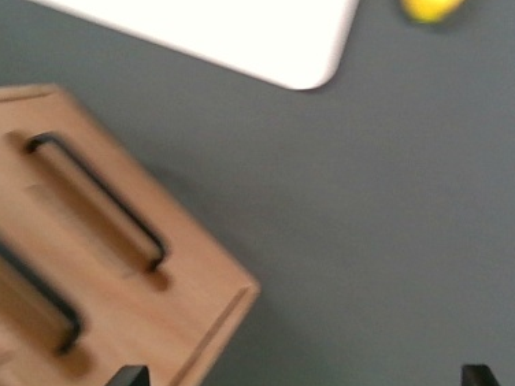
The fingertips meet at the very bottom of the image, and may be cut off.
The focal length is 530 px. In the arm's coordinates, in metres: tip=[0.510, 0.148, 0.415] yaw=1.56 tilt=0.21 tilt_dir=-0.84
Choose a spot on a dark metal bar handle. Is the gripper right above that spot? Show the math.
Dark metal bar handle: pixel (48, 137)
Going straight down, the gripper lands at: (389, 134)
Offset right in the image ≈ -0.310 m
Offset up in the image ≈ 0.018 m
Image right, in the arm's axes = (cos(yaw), sin(yaw)) = (cos(1.56), sin(1.56)) = (0.011, 1.000)
Image up, in the arm's axes = (-sin(yaw), cos(yaw)) = (-1.000, 0.011)
Move = offset right × image right + offset up × image up = -0.310 × (0.011, 1.000) + 0.018 × (-1.000, 0.011) = (-0.021, -0.310) m
Goal = tip + move = (0.510, 0.148) + (-0.021, -0.310) = (0.489, -0.162) m
Distance to move = √((-0.021)² + (-0.310)²) = 0.311 m
Lined up (within 0.02 m)? 0.311 ≥ 0.02, so no
